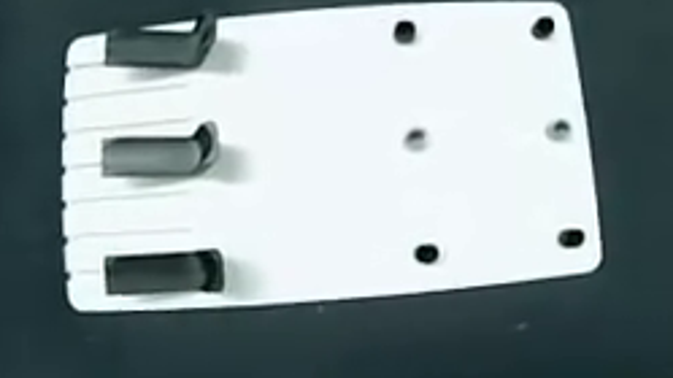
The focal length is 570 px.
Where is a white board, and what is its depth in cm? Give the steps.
Pixel: (371, 147)
Edges: (315, 12), (337, 298)
Size in the image = sqrt((337 - 315)**2 + (298 - 12)**2) = 287 px
Actual size ~ 15.7 cm
Distance from the camera = focal length * actual size / size in the image = 570 * 15.7 / 287 = 31.2 cm
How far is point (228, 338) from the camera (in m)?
0.290
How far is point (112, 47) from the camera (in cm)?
27.3
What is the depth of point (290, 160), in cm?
29.7
